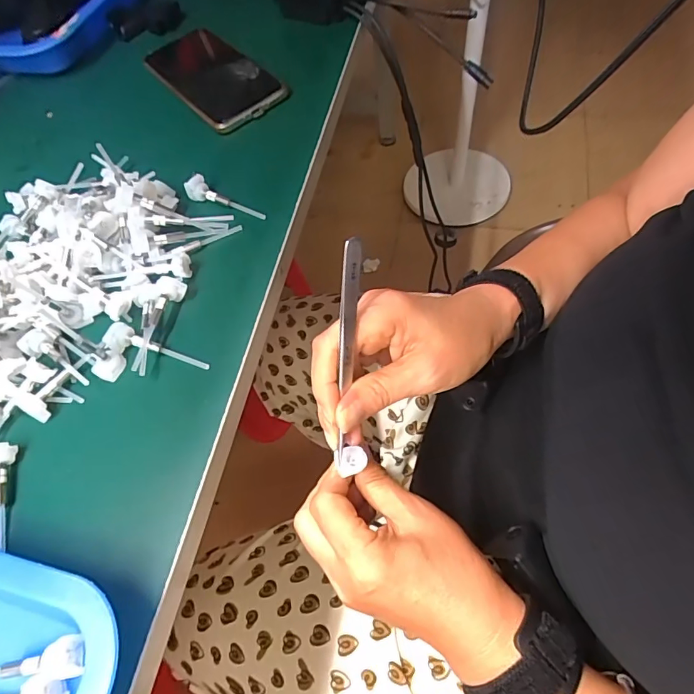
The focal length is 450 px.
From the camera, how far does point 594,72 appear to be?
1871 millimetres

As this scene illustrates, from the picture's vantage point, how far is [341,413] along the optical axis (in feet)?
0.803

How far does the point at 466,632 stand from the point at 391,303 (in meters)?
0.172

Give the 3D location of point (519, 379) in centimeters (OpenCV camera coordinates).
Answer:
(13.3, 2.5, 34.9)

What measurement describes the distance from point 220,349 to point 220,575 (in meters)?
0.303

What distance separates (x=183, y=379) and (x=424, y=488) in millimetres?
284

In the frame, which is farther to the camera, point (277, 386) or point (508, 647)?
point (277, 386)

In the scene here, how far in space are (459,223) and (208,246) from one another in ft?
3.224

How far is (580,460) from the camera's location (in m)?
0.253

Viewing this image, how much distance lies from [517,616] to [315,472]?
2.747 feet

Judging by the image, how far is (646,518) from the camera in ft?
0.712

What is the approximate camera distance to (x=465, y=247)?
3.999 feet

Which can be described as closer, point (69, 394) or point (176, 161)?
point (69, 394)

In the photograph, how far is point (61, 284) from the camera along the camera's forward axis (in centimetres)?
30.3

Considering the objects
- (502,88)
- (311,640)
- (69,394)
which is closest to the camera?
(69,394)

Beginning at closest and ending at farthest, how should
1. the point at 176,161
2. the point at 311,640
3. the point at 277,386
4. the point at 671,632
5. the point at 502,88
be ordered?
the point at 671,632
the point at 311,640
the point at 176,161
the point at 277,386
the point at 502,88

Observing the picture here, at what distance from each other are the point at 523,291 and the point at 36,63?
0.523m

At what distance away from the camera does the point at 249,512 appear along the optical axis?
3.116 feet

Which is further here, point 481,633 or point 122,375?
point 122,375

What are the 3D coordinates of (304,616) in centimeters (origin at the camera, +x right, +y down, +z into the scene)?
(-3.8, 24.2, 40.6)

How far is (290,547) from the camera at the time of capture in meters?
0.466

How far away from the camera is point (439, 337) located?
0.255 meters

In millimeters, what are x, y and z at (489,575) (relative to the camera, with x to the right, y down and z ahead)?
(75, 120, 237)
